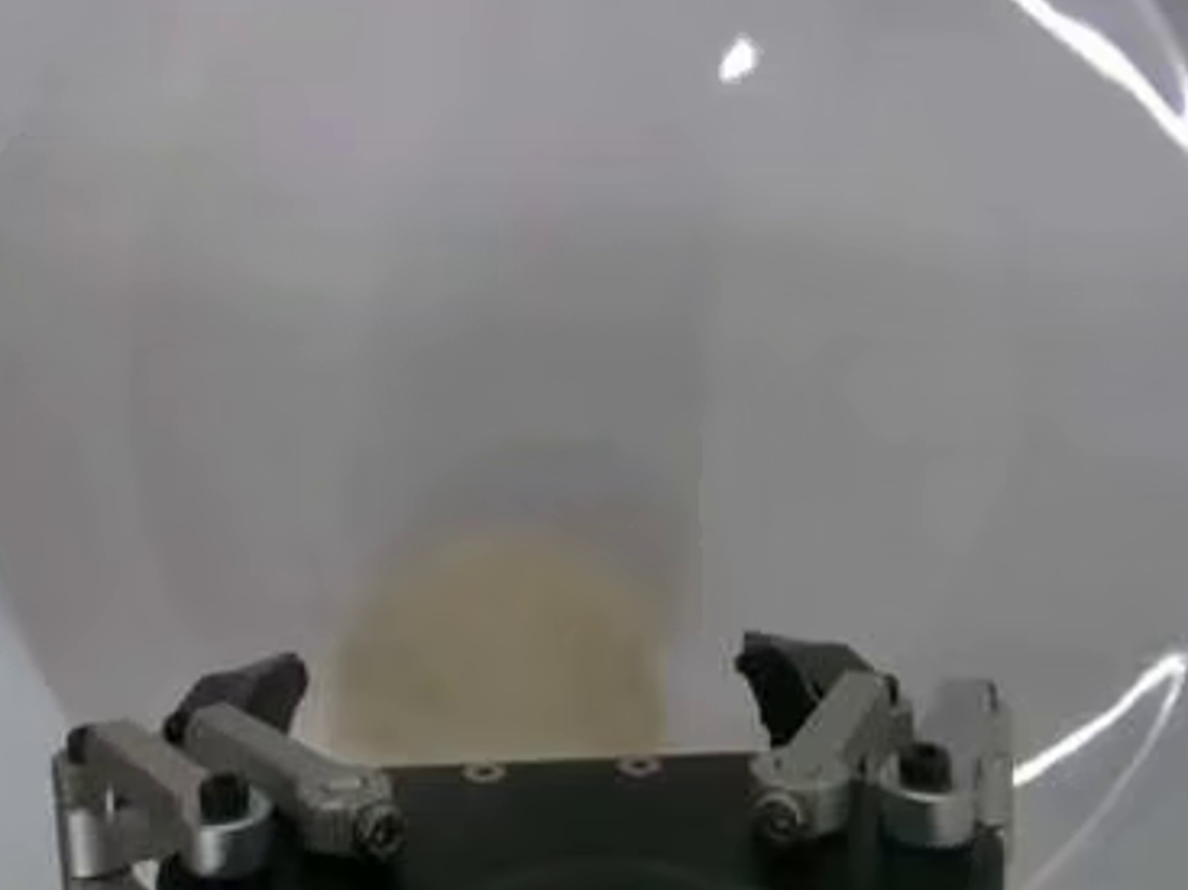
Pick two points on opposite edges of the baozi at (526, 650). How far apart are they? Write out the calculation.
True size ≈ 7.5 cm
Edge pixels: (341, 650), (661, 650)
Size in the image = 661 - 341 = 320 px
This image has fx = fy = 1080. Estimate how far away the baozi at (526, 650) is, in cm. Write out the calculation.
Distance = focal length · true size / size in the image = 1080 · 7.5 / 320 = 25.3 cm
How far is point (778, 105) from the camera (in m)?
0.270
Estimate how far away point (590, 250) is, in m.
0.265
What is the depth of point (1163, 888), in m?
0.251
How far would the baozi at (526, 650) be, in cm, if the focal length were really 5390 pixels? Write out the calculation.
Distance = focal length · true size / size in the image = 5390 · 7.5 / 320 = 126.3 cm
